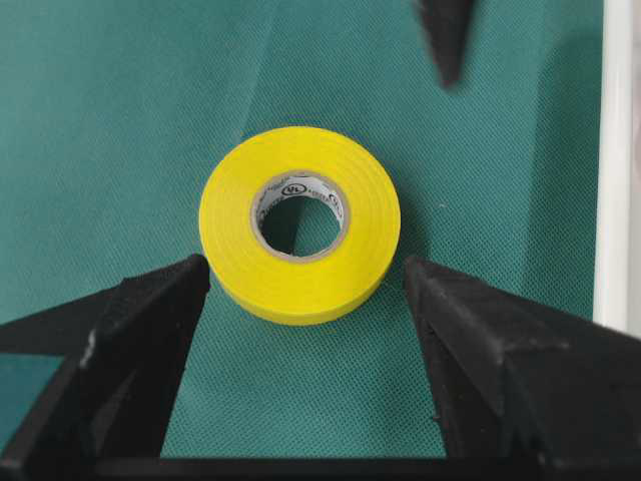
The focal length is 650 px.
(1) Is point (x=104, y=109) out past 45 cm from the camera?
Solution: no
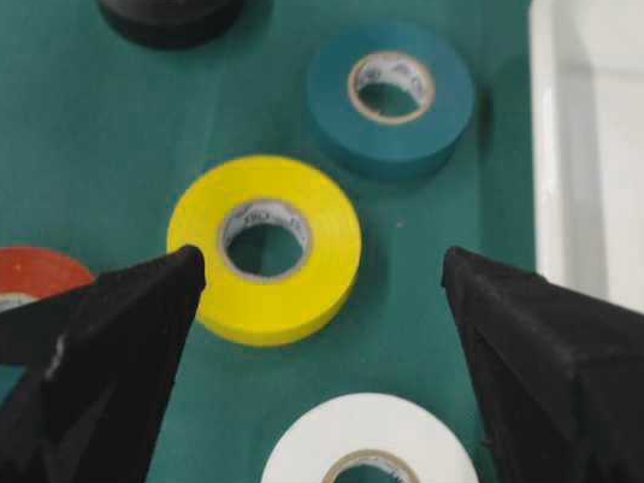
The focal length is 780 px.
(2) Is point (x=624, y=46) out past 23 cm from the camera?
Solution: yes
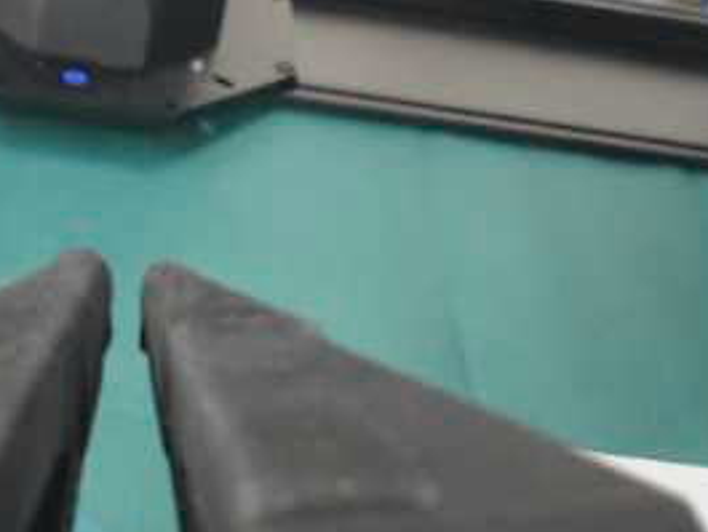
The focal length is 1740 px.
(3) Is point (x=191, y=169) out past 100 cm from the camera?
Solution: no
